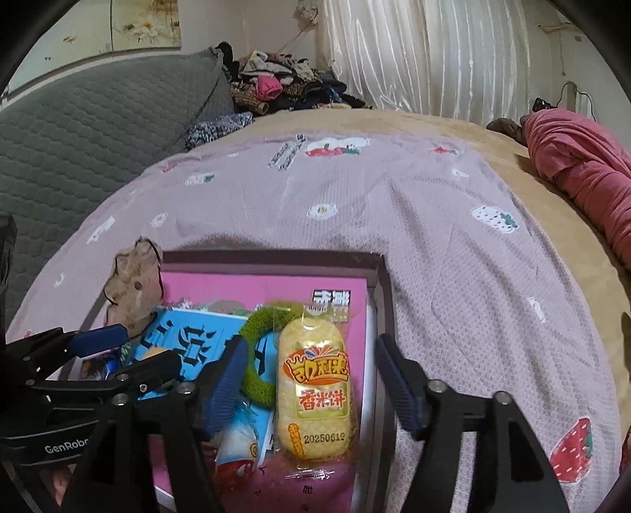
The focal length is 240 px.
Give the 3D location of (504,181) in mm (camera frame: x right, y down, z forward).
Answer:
(367, -182, 331)

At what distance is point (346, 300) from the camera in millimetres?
199

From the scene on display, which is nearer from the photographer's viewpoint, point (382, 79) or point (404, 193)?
point (404, 193)

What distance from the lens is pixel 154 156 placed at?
0.721m

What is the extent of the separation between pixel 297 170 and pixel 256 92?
4.182 ft

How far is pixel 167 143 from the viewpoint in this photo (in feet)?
2.523

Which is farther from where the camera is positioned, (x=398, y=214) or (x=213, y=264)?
(x=398, y=214)

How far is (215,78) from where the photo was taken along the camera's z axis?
38.81 inches

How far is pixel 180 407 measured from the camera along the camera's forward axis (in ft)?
0.200

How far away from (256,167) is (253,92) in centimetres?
121.6

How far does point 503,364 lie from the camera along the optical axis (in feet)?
0.446

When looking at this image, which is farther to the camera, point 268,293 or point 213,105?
point 213,105

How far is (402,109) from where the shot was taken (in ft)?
5.528

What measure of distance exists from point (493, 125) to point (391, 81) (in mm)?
1084

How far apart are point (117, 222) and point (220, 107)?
1116mm

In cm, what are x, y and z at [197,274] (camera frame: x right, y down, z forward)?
(-12.6, -0.1, 24.3)

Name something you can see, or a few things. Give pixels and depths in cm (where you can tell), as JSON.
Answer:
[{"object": "green hair tie", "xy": [256, 354]}, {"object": "round wrapped snack", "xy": [237, 445]}, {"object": "rice cracker packet", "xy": [313, 390], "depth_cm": 11.2}]

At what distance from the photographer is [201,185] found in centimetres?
41.0
